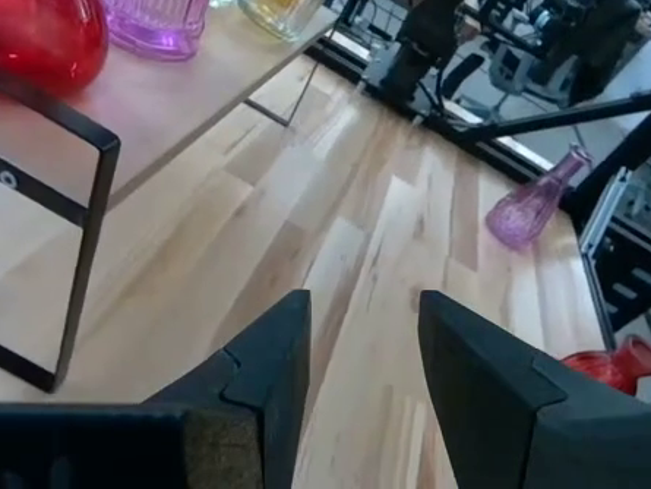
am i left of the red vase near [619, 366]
yes
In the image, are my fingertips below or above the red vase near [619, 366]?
above
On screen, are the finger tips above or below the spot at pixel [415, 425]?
above
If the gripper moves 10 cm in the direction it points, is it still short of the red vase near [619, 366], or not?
yes
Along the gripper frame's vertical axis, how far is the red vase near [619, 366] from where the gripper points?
18.3 cm down
